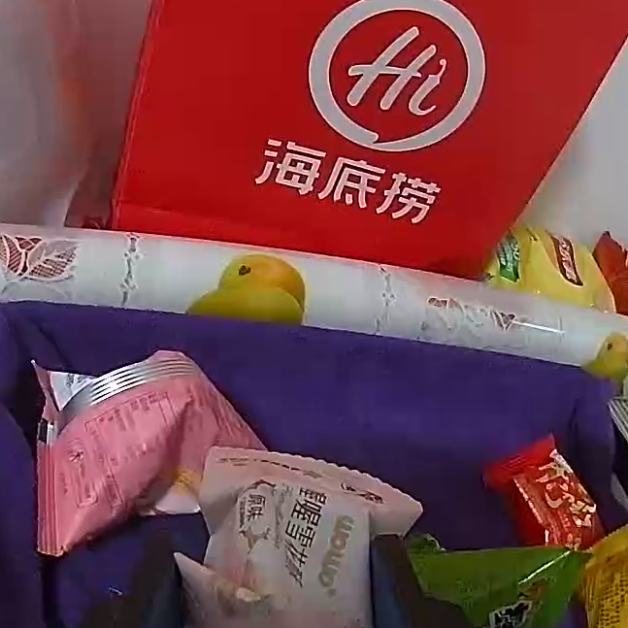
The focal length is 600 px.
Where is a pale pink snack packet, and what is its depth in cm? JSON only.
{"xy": [126, 441], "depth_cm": 18.9}
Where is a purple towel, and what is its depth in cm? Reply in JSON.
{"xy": [417, 413], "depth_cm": 29.9}
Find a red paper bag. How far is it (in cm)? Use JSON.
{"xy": [384, 28], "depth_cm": 22.5}
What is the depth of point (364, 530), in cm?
11.3
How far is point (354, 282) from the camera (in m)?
0.280
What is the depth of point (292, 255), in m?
0.272
